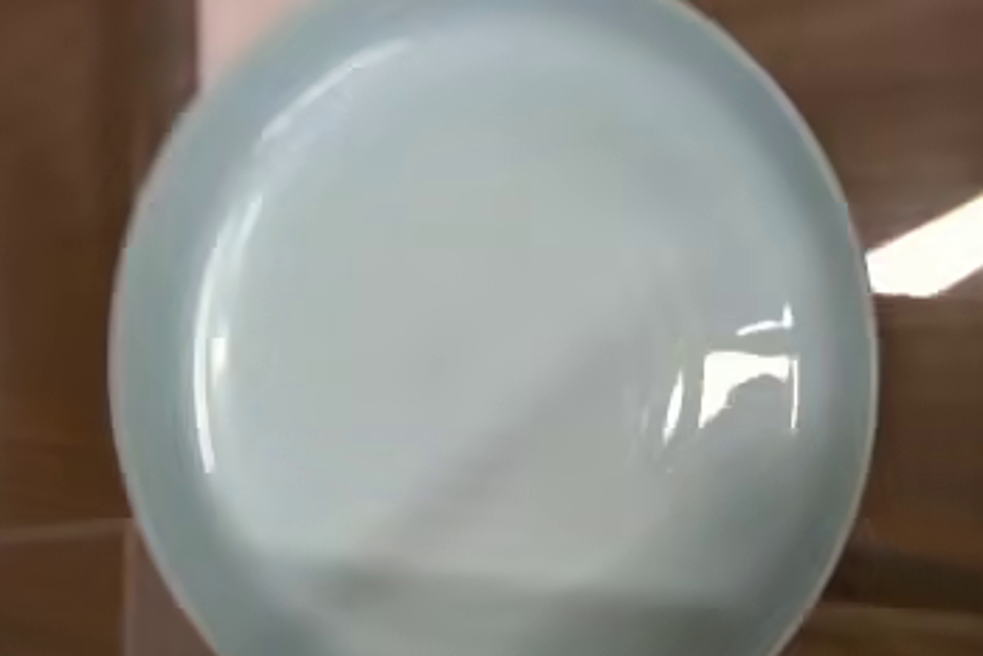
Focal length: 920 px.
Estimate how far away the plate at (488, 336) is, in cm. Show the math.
Physical size ≈ 17.6 cm
Edges: (111, 366), (877, 366)
Size in pixels = 877 - 111 = 766 px
Distance from the camera = focal length * physical size / size in pixels = 920 * 17.6 / 766 = 21.1 cm
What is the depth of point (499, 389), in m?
0.21
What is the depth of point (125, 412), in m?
0.23
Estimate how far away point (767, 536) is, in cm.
18.7
